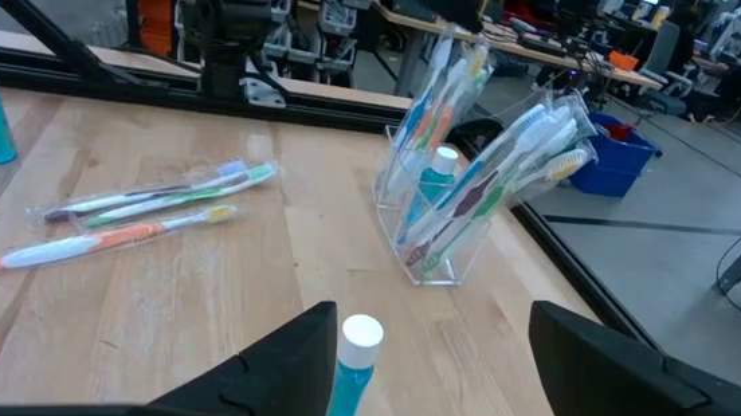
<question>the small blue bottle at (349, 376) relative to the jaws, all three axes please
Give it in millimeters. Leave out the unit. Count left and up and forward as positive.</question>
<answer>[33, -95, 100]</answer>
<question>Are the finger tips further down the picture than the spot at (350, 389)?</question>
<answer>no</answer>
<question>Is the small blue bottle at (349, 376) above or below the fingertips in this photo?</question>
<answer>below</answer>
